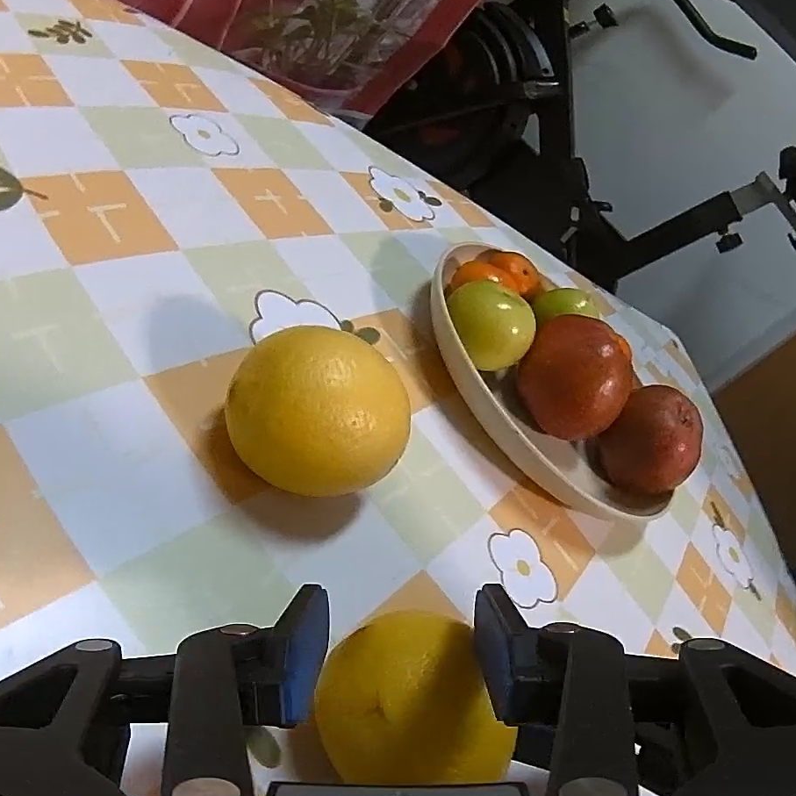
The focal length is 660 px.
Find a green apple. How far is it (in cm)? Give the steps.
Pixel: (492, 322)
Opposite edges: (474, 281), (515, 362)
Size in the image = sqrt((515 - 474)^2 + (362 - 281)^2) = 91 px
Actual size ≈ 4.6 cm
Depth = focal length * actual size / size in the image = 660 * 4.6 / 91 = 33.4 cm
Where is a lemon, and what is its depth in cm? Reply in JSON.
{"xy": [317, 405], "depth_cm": 18.9}
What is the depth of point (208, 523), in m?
0.197
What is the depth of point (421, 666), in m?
0.147
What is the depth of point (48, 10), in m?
0.294
